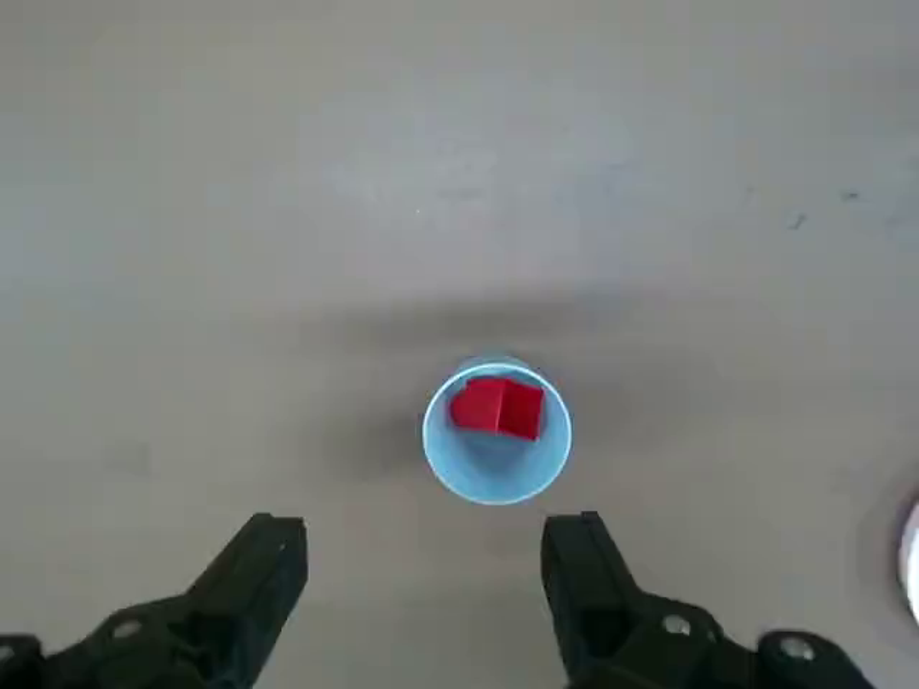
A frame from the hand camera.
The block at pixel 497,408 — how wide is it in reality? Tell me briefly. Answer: I'd estimate 31 mm.
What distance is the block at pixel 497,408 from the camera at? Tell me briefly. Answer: Approximately 310 mm.
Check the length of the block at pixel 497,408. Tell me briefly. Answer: It's about 57 mm long.
